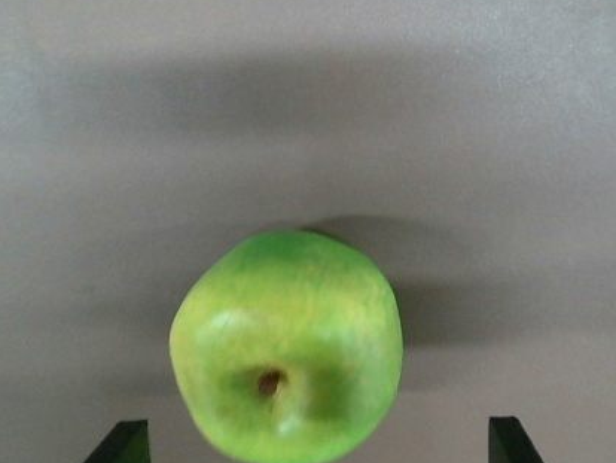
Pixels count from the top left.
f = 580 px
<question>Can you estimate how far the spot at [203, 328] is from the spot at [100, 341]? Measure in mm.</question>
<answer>102 millimetres.</answer>
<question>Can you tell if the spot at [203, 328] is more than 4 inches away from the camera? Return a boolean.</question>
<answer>True</answer>
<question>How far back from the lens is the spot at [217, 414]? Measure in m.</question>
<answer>0.195 metres.</answer>
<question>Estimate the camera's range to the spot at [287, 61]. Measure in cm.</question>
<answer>22.3 centimetres.</answer>
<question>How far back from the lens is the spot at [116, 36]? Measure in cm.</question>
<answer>23.2 centimetres.</answer>
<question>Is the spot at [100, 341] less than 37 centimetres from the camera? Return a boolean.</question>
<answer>True</answer>
